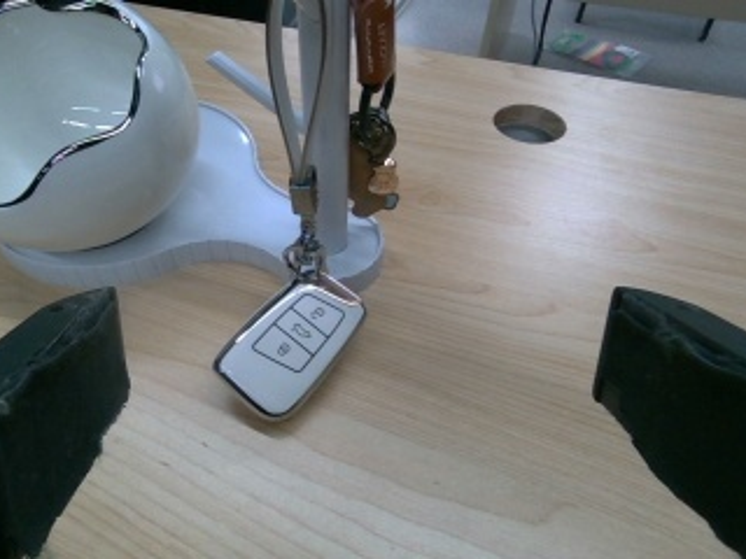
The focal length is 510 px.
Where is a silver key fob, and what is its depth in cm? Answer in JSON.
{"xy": [276, 359], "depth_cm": 21.1}
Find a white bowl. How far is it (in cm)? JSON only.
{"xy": [52, 117], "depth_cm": 29.0}
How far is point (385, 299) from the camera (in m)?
0.260
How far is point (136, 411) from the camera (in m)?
0.225
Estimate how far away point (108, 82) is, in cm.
28.6
